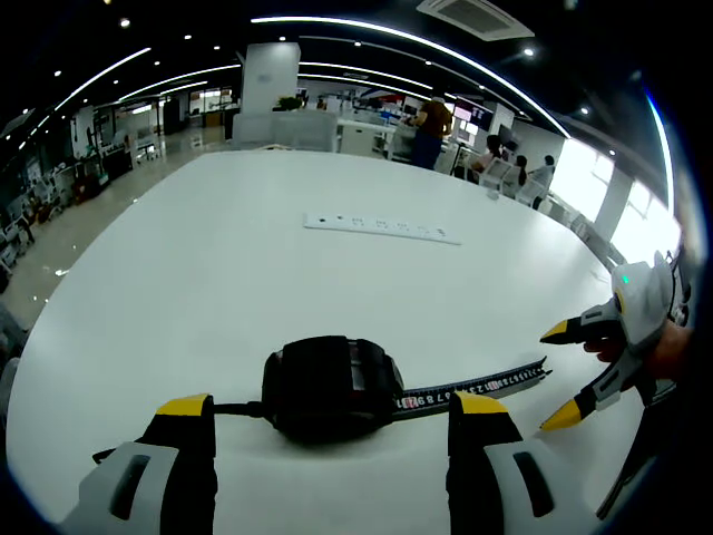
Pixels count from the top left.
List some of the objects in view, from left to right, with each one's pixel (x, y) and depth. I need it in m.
- green potted plant: [284, 103], 2.697 m
- black tape measure: [320, 388], 0.108 m
- white power strip: [338, 222], 0.395 m
- white office chair: [401, 145], 2.758 m
- white office chair: [491, 177], 2.526 m
- white office chair: [531, 190], 2.575 m

